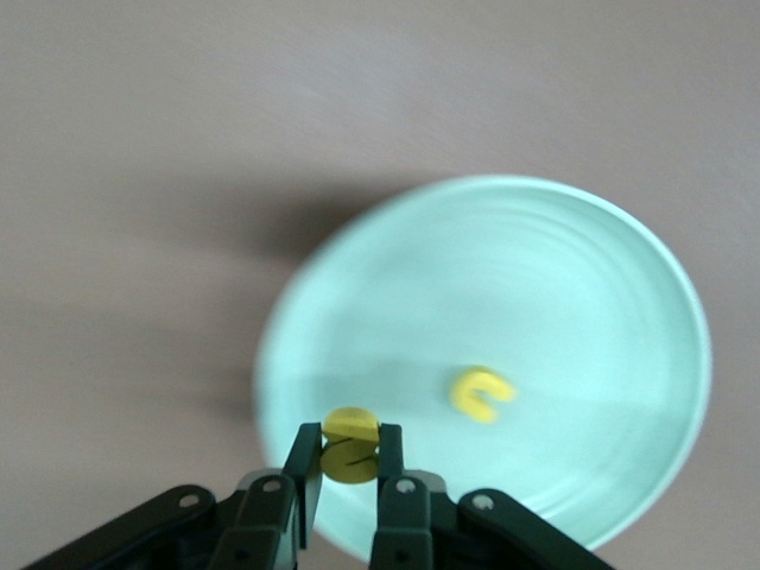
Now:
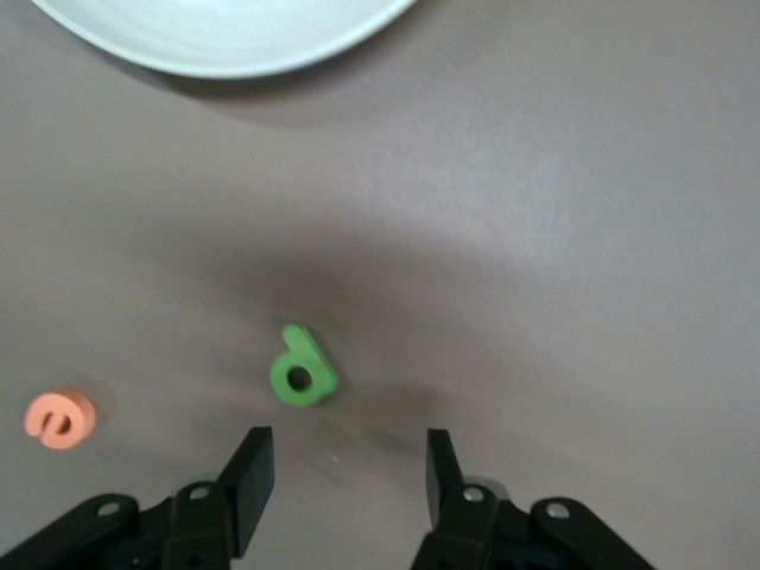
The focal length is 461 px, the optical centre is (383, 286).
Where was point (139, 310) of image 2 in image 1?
out of view
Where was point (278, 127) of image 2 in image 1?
out of view
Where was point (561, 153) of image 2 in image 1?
out of view
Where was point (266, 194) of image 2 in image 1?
out of view
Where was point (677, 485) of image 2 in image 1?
[73, 287]
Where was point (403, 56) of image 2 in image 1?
out of view
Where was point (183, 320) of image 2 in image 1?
out of view
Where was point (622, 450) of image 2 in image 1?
[8, 265]
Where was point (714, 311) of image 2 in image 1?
[20, 105]
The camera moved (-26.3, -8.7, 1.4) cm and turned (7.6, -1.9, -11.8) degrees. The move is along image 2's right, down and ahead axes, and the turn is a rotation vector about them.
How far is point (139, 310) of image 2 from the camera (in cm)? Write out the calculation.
Match in image 1: out of view, so can't triangulate
Depth ≈ 19.8 cm
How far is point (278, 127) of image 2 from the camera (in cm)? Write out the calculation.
Match in image 1: out of view, so can't triangulate
Depth ≈ 18.5 cm
